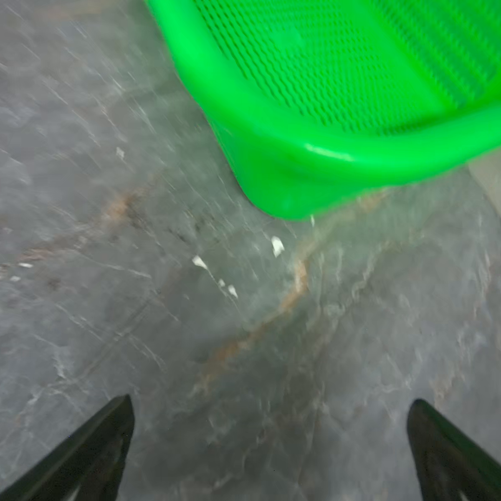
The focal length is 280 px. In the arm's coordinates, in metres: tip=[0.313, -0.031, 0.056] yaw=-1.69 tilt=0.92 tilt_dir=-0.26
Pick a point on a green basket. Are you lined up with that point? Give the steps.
Green basket: pixel (350, 96)
Spot straight below the gripper: (251, 404)
Offset right in the image ≈ 0.076 m
Offset up in the image ≈ 0.207 m
Image right, in the arm's axes = (cos(yaw), sin(yaw)) = (cos(-1.69), sin(-1.69)) = (-0.119, -0.993)
Image up, in the arm's axes = (-sin(yaw), cos(yaw)) = (0.993, -0.119)
Move = offset right × image right + offset up × image up = 0.076 × (-0.119, -0.993) + 0.207 × (0.993, -0.119) = (0.197, -0.100) m
Target = tip + move = (0.313, -0.031) + (0.197, -0.100) = (0.510, -0.131) m
Length of the move = √(0.197² + (-0.100)²) = 0.221 m
Lined up (within 0.02 m)? 0.221 ≥ 0.02, so no
